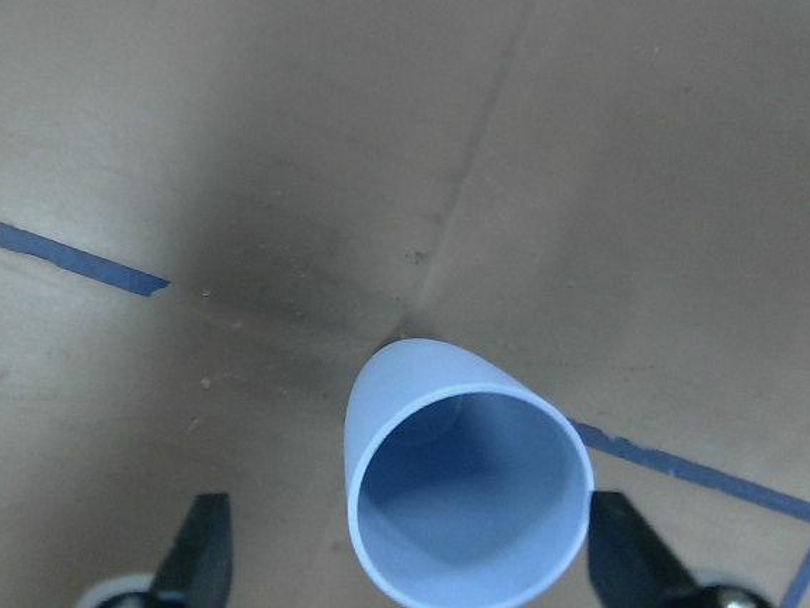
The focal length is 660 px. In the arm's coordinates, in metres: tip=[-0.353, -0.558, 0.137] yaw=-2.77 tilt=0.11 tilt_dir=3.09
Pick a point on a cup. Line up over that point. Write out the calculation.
Cup: pixel (471, 478)
Where the gripper would land: (385, 420)
Offset right in the image ≈ 0.043 m
Offset up in the image ≈ -0.049 m
Image right, in the arm's axes = (cos(yaw), sin(yaw)) = (cos(-2.77), sin(-2.77)) = (-0.932, -0.363)
Image up, in the arm's axes = (-sin(yaw), cos(yaw)) = (0.363, -0.932)
Move = offset right × image right + offset up × image up = 0.043 × (-0.932, -0.363) + (-0.049) × (0.363, -0.932) = (-0.058, 0.030) m
Target = tip + move = (-0.353, -0.558) + (-0.058, 0.030) = (-0.411, -0.528) m
Distance to move = √((-0.058)² + 0.030²) = 0.065 m
Lined up to begin with (within 0.02 m)? 0.065 ≥ 0.02, so no
